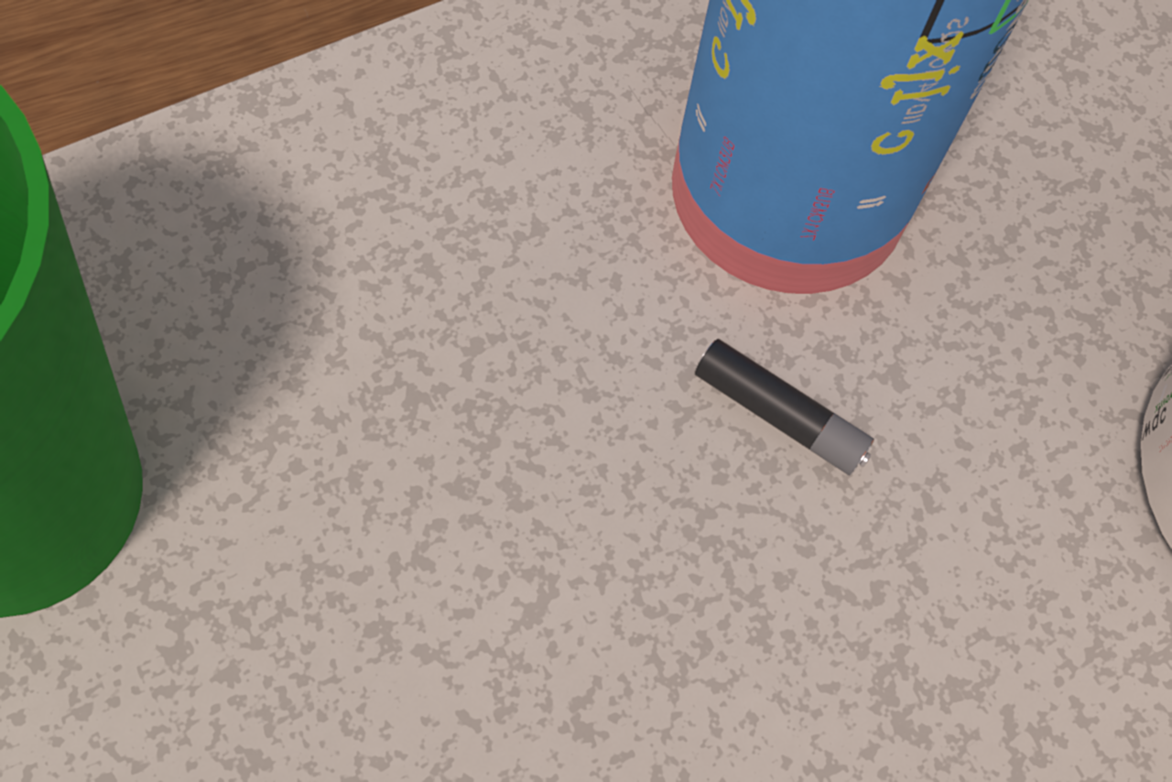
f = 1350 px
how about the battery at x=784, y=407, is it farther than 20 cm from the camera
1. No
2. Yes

2

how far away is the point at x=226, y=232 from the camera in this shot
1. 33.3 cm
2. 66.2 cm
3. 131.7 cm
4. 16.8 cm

1

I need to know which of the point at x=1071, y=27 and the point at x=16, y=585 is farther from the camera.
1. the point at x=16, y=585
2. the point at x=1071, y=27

2

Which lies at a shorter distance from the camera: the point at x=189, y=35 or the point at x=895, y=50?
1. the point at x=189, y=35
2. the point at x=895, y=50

2

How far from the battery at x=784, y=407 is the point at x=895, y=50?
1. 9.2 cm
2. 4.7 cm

1

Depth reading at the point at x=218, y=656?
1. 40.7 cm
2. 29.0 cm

2

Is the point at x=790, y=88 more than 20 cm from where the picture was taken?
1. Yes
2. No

1

